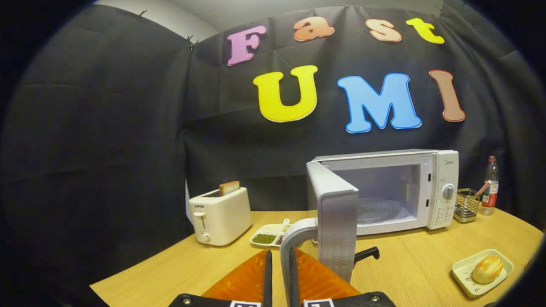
the door seen at (332, 223) depth = 0.117 m
line length the door seen at (332, 223) to the microwave seen at (404, 190) = 0.540 m
closer: the microwave seen at (404, 190) or pixel (229, 53) = The microwave seen at (404, 190)
pixel (155, 51) vs the worktop seen at (415, 261) nearer = The worktop seen at (415, 261)
nearer item, pixel (199, 181) vs pixel (383, 226) = Pixel (383, 226)
depth margin pixel (223, 210) over pixel (221, 292) = 0.429 m
spatial distance the worktop seen at (415, 261) to pixel (199, 181) = 0.996 m
